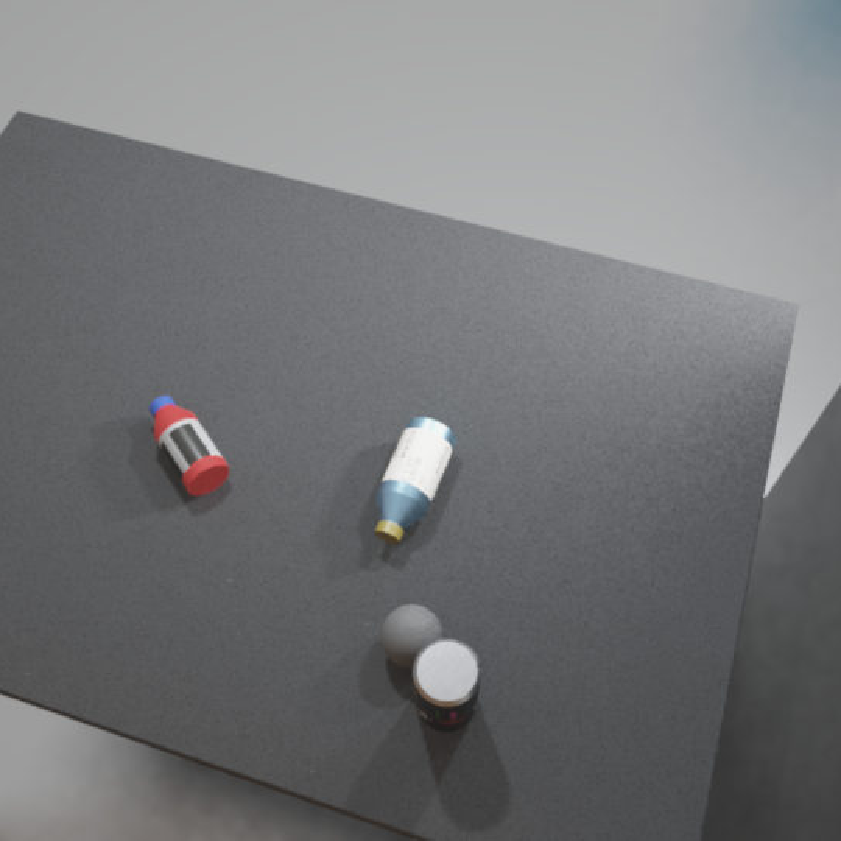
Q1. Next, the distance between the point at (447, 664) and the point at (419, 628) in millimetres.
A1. approximately 83 millimetres

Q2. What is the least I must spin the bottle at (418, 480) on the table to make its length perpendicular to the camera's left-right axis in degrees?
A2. approximately 23°

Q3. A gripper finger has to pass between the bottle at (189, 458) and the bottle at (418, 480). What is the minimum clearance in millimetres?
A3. approximately 178 millimetres

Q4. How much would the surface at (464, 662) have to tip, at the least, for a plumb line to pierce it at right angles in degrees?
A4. approximately 1°

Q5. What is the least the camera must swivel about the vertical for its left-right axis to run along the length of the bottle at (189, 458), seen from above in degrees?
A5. approximately 56°

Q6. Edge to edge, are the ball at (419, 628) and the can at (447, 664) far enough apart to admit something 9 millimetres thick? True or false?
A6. false

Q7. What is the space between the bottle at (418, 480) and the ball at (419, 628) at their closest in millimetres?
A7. approximately 78 millimetres

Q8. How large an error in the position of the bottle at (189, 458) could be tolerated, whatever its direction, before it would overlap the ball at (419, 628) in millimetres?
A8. approximately 265 millimetres

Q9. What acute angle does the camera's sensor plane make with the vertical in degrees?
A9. approximately 61°

